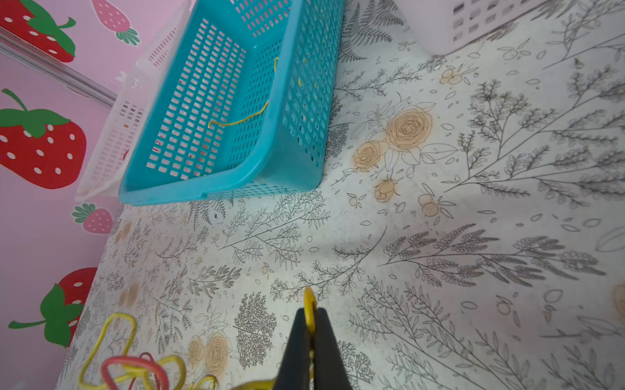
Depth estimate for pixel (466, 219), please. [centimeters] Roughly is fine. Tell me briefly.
16 cm from the camera.
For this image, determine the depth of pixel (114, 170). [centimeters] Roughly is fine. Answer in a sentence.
The camera is 48 cm from pixel (114, 170).
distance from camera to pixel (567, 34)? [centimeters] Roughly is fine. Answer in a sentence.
Pixel (567, 34) sits about 15 cm away.
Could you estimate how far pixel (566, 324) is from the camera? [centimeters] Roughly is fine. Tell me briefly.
About 12 cm.
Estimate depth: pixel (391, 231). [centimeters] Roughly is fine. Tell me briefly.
About 18 cm.
